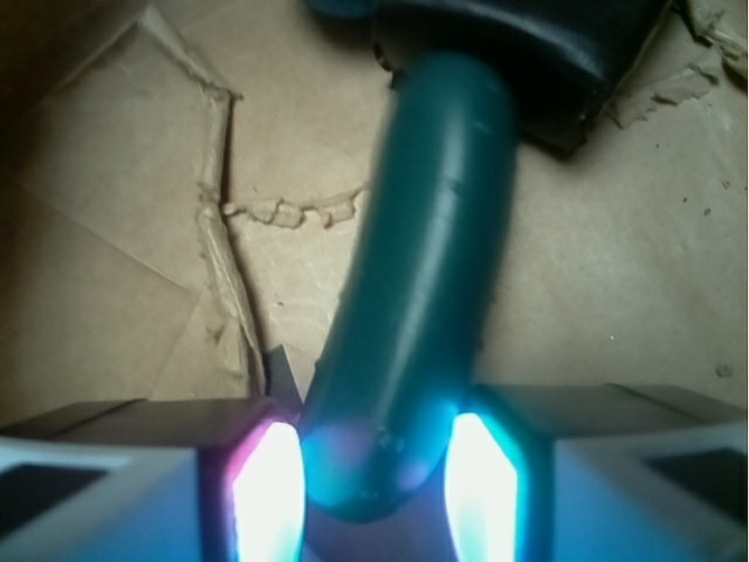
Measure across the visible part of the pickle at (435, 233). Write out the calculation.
Real size ≈ 7.6 cm
Opposite edges: (350, 517), (485, 68)
Apparent size = √((485 - 350)² + (517 - 68)²) = 469 px
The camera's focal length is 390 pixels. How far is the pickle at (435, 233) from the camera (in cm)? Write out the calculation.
Depth = focal length × real size / apparent size = 390 × 7.6 / 469 = 6.3 cm
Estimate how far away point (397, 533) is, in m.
0.068
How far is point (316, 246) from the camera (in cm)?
8.0
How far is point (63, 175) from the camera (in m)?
0.101
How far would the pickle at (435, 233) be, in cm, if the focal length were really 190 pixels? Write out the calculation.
Depth = focal length × real size / apparent size = 190 × 7.6 / 469 = 3.1 cm
